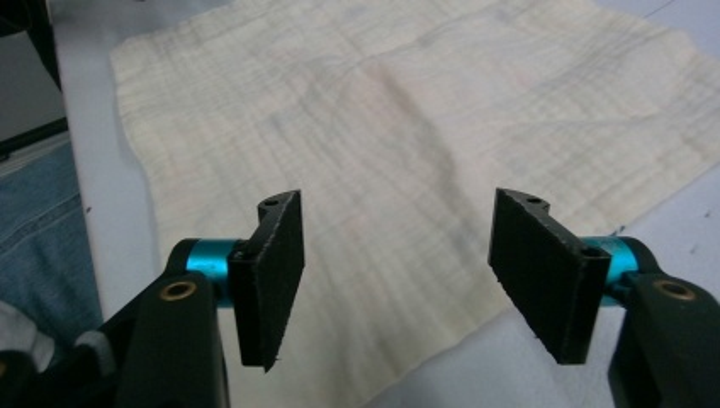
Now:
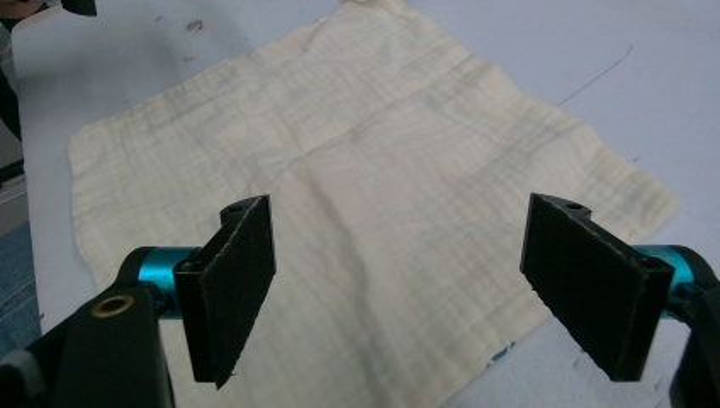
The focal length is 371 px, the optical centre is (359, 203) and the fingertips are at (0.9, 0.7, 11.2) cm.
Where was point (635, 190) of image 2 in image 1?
out of view
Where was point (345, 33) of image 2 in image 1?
out of view
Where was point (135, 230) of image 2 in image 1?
[188, 127]
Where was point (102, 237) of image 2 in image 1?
[154, 131]
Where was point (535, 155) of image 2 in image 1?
[626, 56]
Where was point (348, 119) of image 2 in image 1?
[413, 31]
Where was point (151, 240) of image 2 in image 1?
[207, 137]
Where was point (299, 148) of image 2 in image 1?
[363, 55]
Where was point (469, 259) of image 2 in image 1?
[563, 150]
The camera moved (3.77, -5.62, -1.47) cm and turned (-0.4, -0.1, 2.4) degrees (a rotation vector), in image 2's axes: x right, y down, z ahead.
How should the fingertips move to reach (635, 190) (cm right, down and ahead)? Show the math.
Match in image 1: out of view, so can't triangulate
Estimated depth ≈ 18.8 cm
Right of the camera = (x - centre x) · depth / focal length = (635 - 359) · 18.8 / 371 = 14.0 cm
Down from the camera = (y - centre y) · depth / focal length = (190 - 203) · 18.8 / 371 = -0.7 cm
Offset = (right, down, depth) - fingertips = (14.0, -0.7, 18.8) - (0.9, 0.7, 11.2) = (13.1, -1.4, 7.6) cm
Between the fingers? no
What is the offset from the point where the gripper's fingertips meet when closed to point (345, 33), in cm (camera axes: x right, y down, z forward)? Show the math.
Match in image 1: out of view, so can't triangulate
Estimated depth ≈ 30.7 cm
Right of the camera = (x - centre x) · depth / focal length = (345 - 359) · 30.7 / 371 = -1.2 cm
Down from the camera = (y - centre y) · depth / focal length = (33 - 203) · 30.7 / 371 = -14.1 cm
Offset = (right, down, depth) - fingertips = (-1.2, -14.1, 30.7) - (0.9, 0.7, 11.2) = (-2.1, -14.8, 19.5) cm
Between the fingers? no
